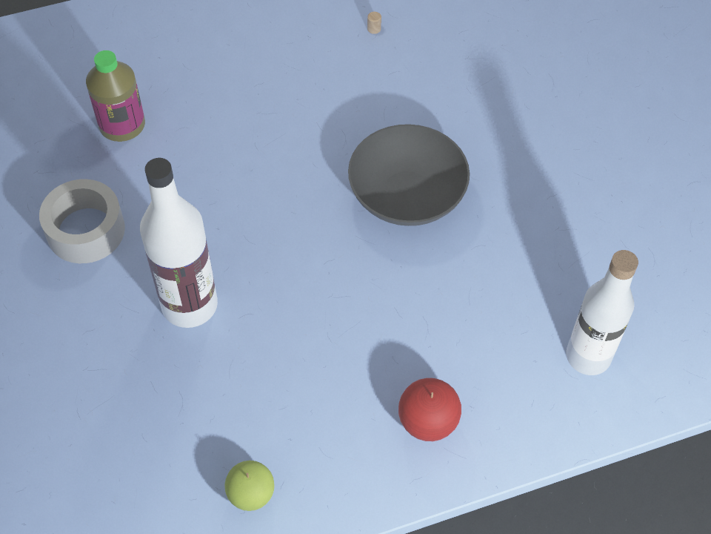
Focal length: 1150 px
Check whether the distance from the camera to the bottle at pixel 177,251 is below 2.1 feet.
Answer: no
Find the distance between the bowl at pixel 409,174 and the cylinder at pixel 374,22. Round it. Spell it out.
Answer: one foot
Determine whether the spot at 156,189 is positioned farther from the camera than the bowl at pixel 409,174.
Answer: no
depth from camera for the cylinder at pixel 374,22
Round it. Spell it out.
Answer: six feet
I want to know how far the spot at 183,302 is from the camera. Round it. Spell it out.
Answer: five feet
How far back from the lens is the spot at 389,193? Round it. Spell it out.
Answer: five feet
